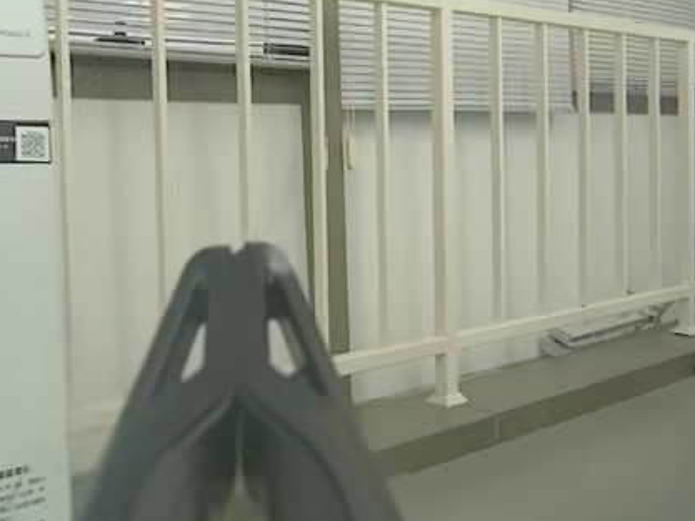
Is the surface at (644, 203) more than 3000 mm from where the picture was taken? no
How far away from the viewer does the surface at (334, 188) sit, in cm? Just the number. 166.2
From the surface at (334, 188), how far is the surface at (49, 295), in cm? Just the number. 121.8
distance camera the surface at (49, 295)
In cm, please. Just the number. 46.2
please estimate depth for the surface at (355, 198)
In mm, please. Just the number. 1696
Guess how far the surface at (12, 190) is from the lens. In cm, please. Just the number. 44.4
